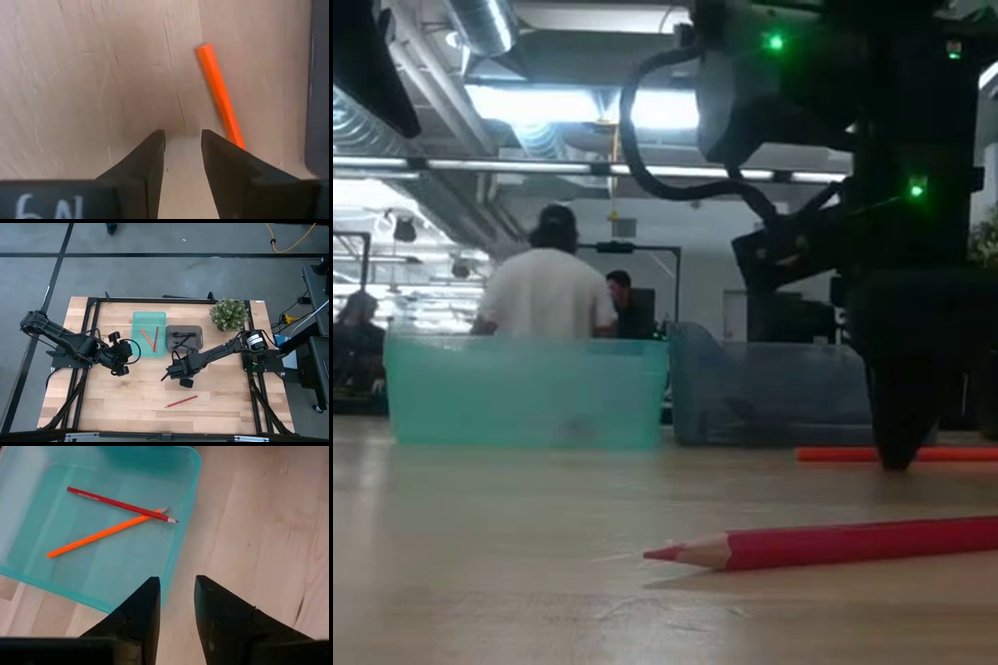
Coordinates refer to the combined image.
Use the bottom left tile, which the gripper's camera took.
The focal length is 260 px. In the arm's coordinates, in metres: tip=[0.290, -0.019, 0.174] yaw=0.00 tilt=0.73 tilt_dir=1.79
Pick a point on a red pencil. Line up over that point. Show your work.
Red pencil: pixel (119, 504)
Spot straight below the gripper: (191, 622)
Offset right in the image ≈ -0.086 m
Offset up in the image ≈ 0.149 m
Image right, in the arm's axes = (cos(yaw), sin(yaw)) = (cos(0.00), sin(0.00)) = (1.000, 0.000)
Image up, in the arm's axes = (-sin(yaw), cos(yaw)) = (0.000, 1.000)
Move = offset right × image right + offset up × image up = -0.086 × (1.000, 0.000) + 0.149 × (0.000, 1.000) = (-0.086, 0.149) m
Target = tip + move = (0.290, -0.019) + (-0.086, 0.149) = (0.204, 0.130) m
Length of the move = √((-0.086)² + 0.149²) = 0.172 m
Already lined up (within 0.02 m)? 0.172 ≥ 0.02, so no
